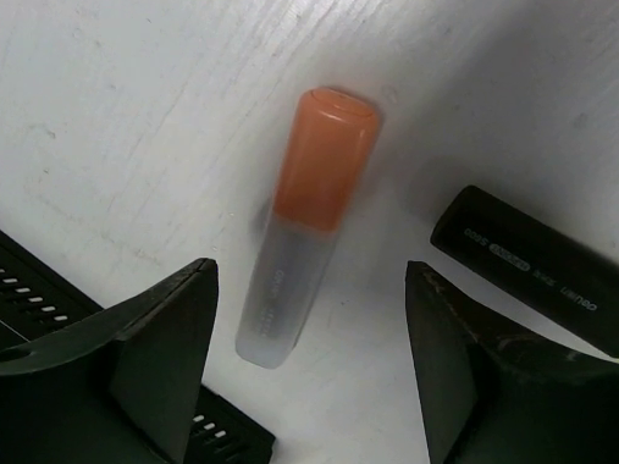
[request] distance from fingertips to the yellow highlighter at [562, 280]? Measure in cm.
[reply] 7.8 centimeters
